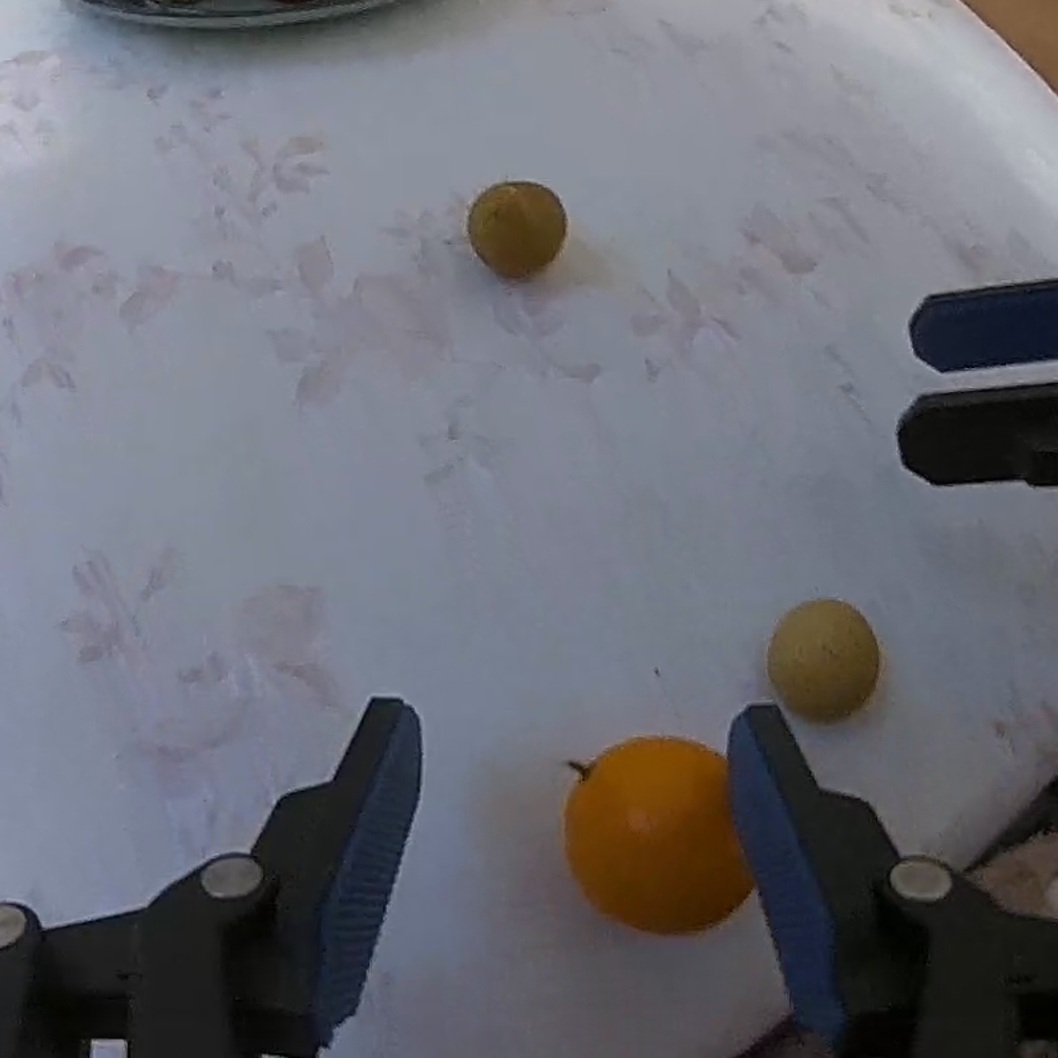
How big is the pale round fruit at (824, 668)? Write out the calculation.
Actual size ≈ 2.4 cm
Endpoints: (824, 600), (824, 721)
Size in the image = 721 − 600 = 121 px
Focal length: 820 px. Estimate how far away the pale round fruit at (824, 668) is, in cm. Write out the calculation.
Distance = focal length × actual size / size in the image = 820 × 2.4 / 121 = 16.3 cm
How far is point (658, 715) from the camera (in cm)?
15.8
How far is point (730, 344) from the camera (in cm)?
20.2
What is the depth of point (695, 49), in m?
0.26
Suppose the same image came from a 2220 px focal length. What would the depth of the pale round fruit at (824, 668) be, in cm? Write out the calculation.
Distance = focal length × actual size / size in the image = 2220 × 2.4 / 121 = 44.0 cm
